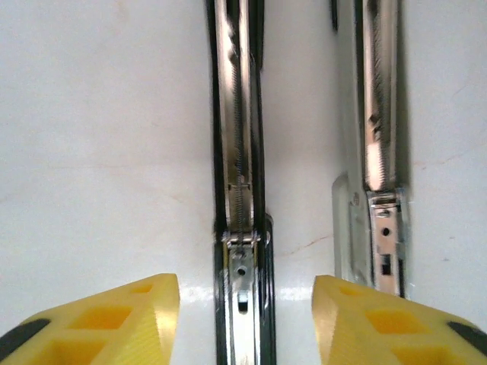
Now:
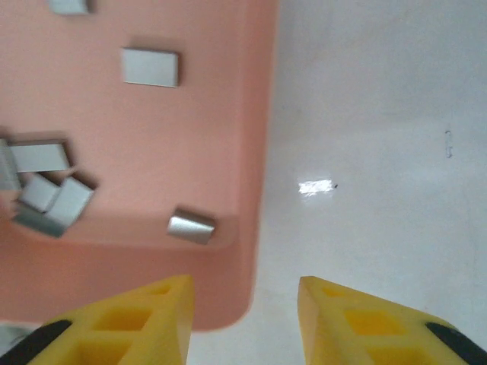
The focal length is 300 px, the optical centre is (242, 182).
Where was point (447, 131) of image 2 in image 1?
out of view
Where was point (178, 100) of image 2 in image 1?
out of view
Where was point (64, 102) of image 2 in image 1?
out of view
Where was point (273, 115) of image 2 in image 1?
out of view
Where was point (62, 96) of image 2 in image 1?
out of view
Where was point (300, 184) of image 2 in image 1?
out of view
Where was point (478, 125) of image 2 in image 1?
out of view
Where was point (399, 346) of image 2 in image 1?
on the gripper
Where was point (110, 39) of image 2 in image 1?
out of view
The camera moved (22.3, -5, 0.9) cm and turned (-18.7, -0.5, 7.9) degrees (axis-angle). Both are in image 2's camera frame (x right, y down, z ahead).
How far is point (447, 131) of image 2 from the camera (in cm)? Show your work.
Same point in image 1: out of view, so can't triangulate
Depth ~ 12.3 cm
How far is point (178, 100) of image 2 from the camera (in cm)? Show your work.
Same point in image 1: out of view, so can't triangulate
Depth ~ 12.0 cm
